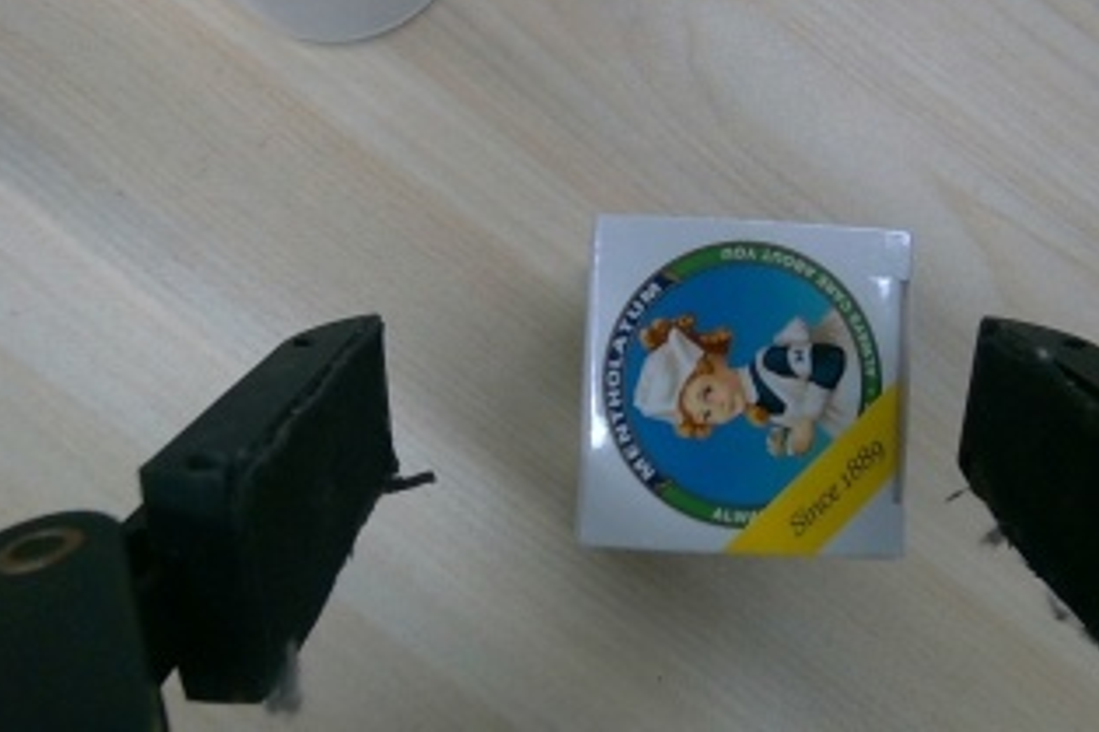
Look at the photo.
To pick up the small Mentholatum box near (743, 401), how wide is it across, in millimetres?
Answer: approximately 43 millimetres
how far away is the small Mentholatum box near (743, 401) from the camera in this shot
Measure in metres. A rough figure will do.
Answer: approximately 0.10 metres
